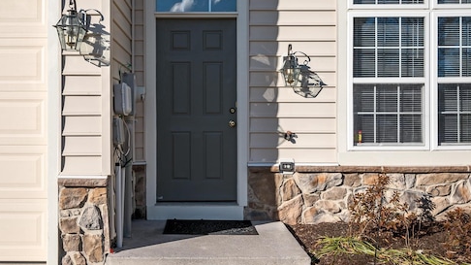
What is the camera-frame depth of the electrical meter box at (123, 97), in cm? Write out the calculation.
Edge pixels: (123, 82), (122, 115)
Actual size parallel to the image plane ≈ 27.1 cm
Apparent size = √((123 − 122)² + (115 − 82)²) = 33 px
Focal length ≈ 490 px
Distance = focal length × actual size / apparent size = 490 × 27.1 / 33 = 402.4 cm
